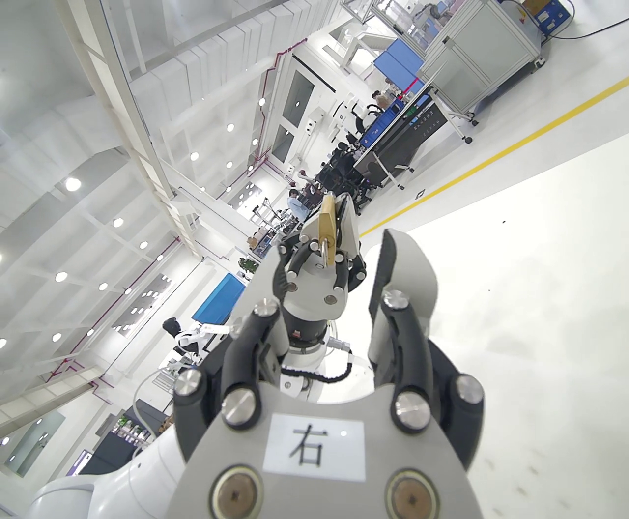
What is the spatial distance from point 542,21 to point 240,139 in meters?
5.971

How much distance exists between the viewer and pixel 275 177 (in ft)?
21.981

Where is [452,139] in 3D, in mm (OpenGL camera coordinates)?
(1519, 1083, -2452)

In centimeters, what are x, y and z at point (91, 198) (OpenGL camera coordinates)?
(-342.9, 66.4, -353.8)

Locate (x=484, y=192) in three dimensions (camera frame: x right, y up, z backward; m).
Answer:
(1.114, 0.306, -1.453)

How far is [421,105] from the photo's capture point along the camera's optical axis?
218.7cm

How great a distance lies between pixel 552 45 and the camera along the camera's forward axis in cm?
169.7

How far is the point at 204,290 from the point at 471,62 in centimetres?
658.5

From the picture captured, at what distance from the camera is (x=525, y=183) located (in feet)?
1.091

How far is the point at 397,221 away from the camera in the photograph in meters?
2.393

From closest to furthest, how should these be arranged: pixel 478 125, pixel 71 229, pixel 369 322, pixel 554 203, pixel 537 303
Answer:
pixel 537 303 < pixel 554 203 < pixel 369 322 < pixel 478 125 < pixel 71 229

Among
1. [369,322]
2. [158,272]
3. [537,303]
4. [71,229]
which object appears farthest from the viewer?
[158,272]

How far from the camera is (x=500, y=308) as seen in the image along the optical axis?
10.11 inches

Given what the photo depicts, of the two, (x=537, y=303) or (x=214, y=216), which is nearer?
(x=537, y=303)

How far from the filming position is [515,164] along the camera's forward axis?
135.4 cm

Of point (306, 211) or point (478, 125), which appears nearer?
point (478, 125)

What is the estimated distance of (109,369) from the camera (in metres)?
5.281

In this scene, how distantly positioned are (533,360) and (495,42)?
8.811 feet

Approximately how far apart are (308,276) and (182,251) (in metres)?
6.902

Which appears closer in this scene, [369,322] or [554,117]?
[369,322]

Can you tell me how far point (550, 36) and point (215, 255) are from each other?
6706 millimetres

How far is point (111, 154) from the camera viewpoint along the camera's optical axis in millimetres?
3475

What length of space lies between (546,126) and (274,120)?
247.53 inches
